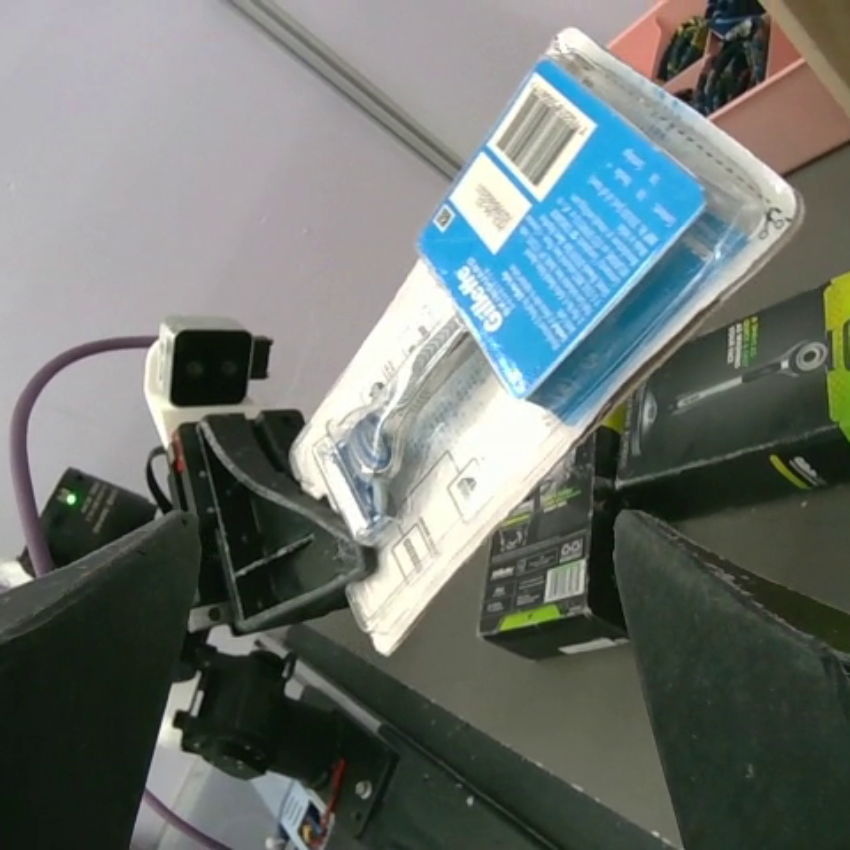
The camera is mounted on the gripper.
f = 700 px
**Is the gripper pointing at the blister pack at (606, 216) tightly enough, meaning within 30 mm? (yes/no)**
No

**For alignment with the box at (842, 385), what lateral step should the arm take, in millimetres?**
The off-center distance of the box at (842, 385) from the gripper centerline is 213 mm right.

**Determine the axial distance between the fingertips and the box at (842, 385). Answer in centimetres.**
The gripper's remaining advance to be level with the box at (842, 385) is 15.7 cm.

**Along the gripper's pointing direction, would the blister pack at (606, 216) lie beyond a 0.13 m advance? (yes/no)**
No

